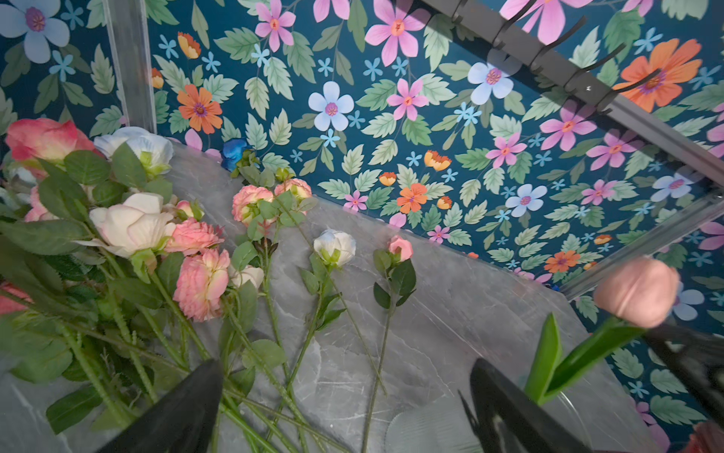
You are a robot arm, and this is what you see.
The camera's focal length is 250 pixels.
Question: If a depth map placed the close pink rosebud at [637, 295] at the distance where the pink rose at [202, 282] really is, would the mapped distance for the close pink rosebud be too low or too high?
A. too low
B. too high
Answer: B.

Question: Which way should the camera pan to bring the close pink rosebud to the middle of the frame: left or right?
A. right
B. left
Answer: A.

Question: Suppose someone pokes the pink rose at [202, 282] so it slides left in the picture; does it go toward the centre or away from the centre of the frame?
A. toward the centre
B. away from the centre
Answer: B.

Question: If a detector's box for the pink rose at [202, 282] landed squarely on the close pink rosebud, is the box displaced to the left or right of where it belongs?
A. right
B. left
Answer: A.

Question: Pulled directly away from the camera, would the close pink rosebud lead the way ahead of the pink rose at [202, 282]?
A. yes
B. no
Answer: B.

